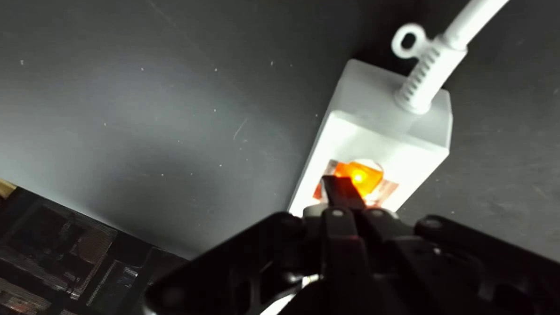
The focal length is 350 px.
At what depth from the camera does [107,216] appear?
0.435 metres

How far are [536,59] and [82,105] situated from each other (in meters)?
0.282

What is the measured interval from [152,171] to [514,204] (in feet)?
0.886

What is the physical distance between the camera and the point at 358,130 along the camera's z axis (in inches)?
5.59

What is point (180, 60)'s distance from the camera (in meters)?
0.198

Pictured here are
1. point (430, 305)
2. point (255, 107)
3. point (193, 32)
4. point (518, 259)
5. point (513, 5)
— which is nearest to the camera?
point (430, 305)

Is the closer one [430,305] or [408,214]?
[430,305]

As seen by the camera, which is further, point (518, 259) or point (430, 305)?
point (518, 259)

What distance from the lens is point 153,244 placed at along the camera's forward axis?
1.509ft

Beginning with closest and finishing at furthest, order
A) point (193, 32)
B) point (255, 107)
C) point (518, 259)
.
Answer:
point (518, 259) < point (193, 32) < point (255, 107)

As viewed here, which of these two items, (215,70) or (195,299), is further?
(215,70)

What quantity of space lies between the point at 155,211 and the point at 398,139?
301mm

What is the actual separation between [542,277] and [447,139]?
0.202 ft

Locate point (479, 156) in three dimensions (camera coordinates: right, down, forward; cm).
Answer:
(10.4, 0.0, 18.2)

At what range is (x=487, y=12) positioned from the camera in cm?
11.3

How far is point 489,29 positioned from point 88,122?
27.6 cm

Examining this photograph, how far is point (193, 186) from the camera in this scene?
0.997 ft

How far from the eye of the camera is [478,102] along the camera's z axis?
0.521 ft

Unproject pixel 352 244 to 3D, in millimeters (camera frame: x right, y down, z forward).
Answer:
(21, 25, 100)

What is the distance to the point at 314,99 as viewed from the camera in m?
0.188

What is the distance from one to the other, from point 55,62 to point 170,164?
4.23 inches

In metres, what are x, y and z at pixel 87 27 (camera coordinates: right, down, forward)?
(-0.113, -0.076, 0.202)

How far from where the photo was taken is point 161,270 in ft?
1.704
